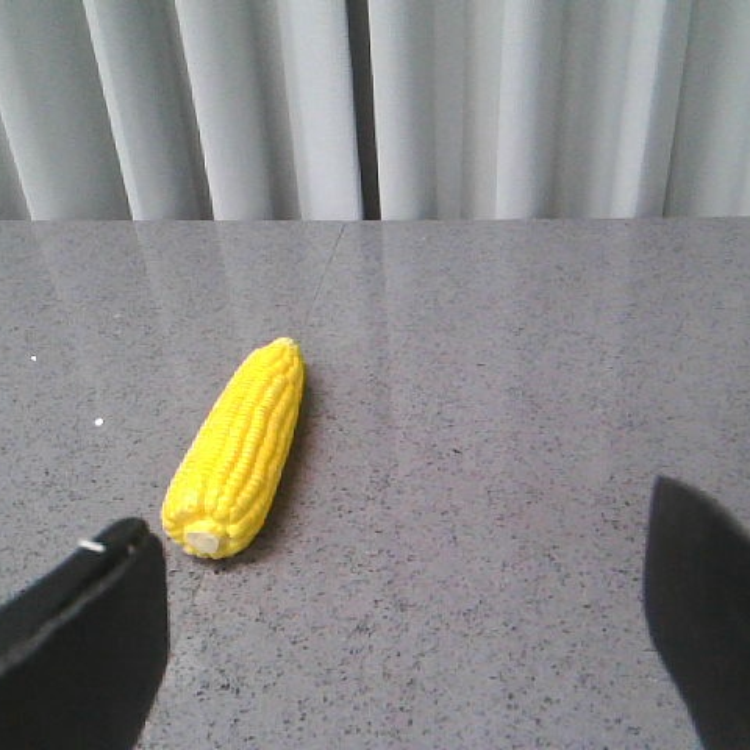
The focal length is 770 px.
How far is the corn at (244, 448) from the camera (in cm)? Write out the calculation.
Actual span ~ 4.8 cm
Edge pixels: (198, 430), (283, 463)
Span in pixels = sqrt((283 - 198)**2 + (463 - 430)**2) = 91 px
Depth = focal length * actual span / span in pixels = 770 * 4.8 / 91 = 40.6 cm
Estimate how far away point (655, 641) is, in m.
0.115
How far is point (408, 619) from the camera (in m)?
0.357
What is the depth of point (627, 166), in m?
0.721
